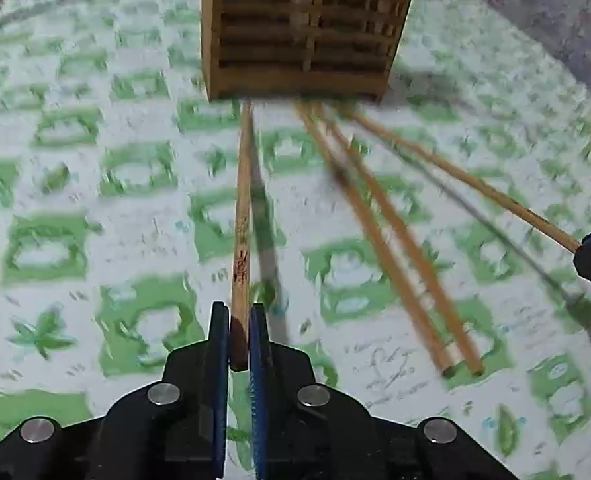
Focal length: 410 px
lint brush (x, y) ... No lint brush in this image.
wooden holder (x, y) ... 306,14
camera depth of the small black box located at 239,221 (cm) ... Can't see any small black box.
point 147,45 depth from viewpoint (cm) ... 31.3
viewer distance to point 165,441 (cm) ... 6.6
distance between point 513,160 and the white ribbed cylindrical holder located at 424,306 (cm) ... No white ribbed cylindrical holder in view.
